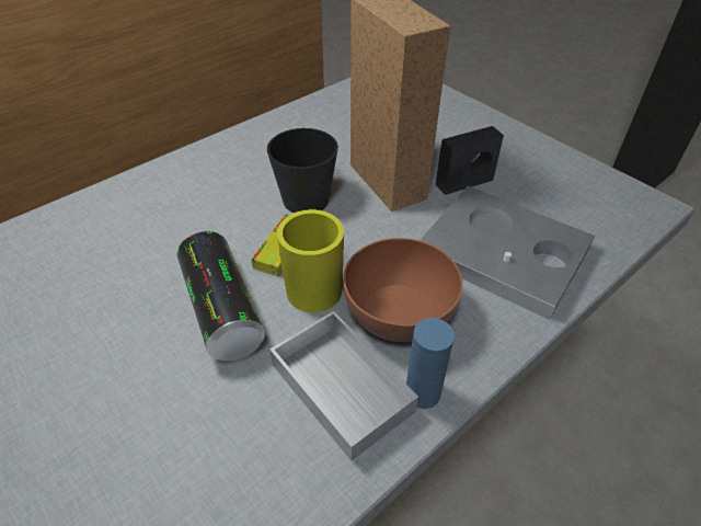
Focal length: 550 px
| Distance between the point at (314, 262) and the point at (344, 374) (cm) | 10.4 |
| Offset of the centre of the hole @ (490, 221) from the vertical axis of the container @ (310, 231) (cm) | 21.4 |
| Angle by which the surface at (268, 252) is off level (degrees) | 0 |
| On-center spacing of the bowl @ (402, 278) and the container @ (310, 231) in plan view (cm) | 9.1 |
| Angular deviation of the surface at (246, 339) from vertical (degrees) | 0 |
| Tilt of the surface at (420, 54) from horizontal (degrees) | 90 |
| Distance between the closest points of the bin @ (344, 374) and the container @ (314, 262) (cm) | 2.2 |
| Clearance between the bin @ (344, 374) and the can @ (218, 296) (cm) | 1.6 |
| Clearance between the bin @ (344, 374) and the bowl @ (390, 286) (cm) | 0.9 |
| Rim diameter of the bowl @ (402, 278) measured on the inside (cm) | 10.7 |
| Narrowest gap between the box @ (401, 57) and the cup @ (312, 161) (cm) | 4.1 |
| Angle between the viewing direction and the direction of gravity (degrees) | 44 |
